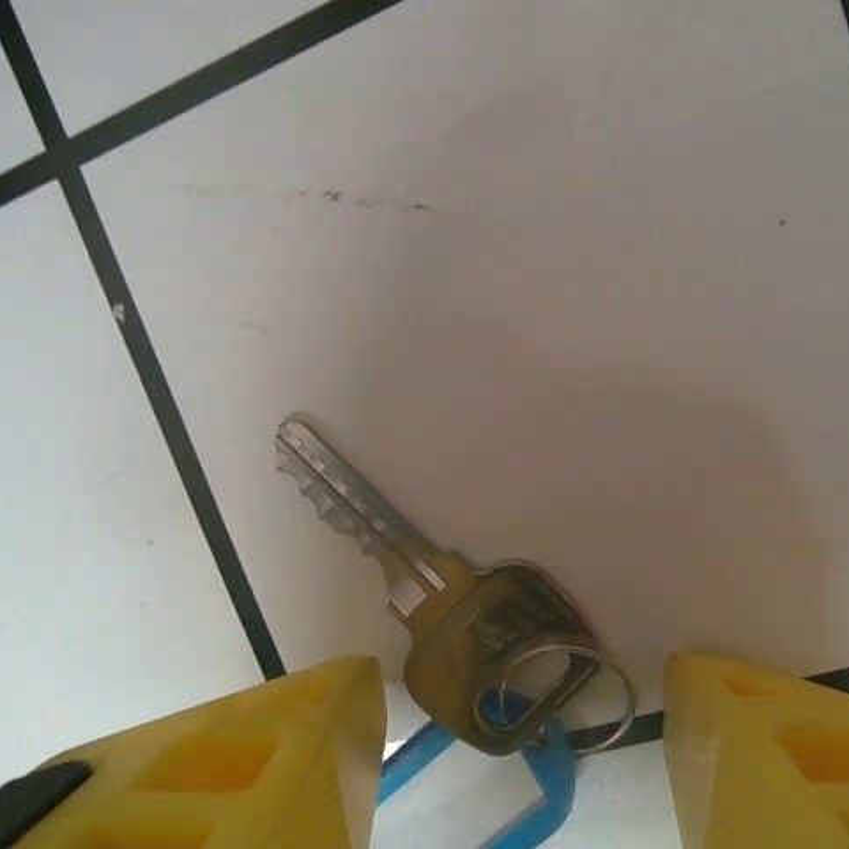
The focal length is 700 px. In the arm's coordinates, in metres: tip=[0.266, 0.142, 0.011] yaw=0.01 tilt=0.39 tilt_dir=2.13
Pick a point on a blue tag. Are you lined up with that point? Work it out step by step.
Blue tag: pixel (526, 798)
Where the gripper would land: (524, 685)
Error right in the picture ~ 0.000 m
Error up in the picture ~ -0.017 m
Picture right, in the arm's axes = (cos(yaw), sin(yaw)) = (cos(0.01), sin(0.01)) = (1.000, 0.010)
Picture up, in the arm's axes = (-sin(yaw), cos(yaw)) = (-0.010, 1.000)
Move = error right * picture right + error up * picture up = 0.000 * (1.000, 0.010) + (-0.017) * (-0.010, 1.000) = (0.000, -0.017) m
Target = tip + move = (0.266, 0.142) + (0.000, -0.017) = (0.266, 0.125) m
Distance to move = sqrt(0.000**2 + (-0.017)**2) = 0.017 m
Lined up (within 0.02 m)? 0.017 < 0.02, so yes
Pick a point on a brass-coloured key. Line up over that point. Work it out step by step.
Brass-coloured key: pixel (446, 593)
Where the gripper would land: (524, 685)
Error right in the picture ~ -0.011 m
Error up in the picture ~ 0.012 m
Picture right, in the arm's axes = (cos(yaw), sin(yaw)) = (cos(0.01), sin(0.01)) = (1.000, 0.010)
Picture up, in the arm's axes = (-sin(yaw), cos(yaw)) = (-0.010, 1.000)
Move = error right * picture right + error up * picture up = -0.011 * (1.000, 0.010) + 0.012 * (-0.010, 1.000) = (-0.011, 0.012) m
Target = tip + move = (0.266, 0.142) + (-0.011, 0.012) = (0.255, 0.154) m
Distance to move = sqrt((-0.011)**2 + 0.012**2) = 0.016 m
Already lined up (within 0.02 m)? 0.016 < 0.02, so yes
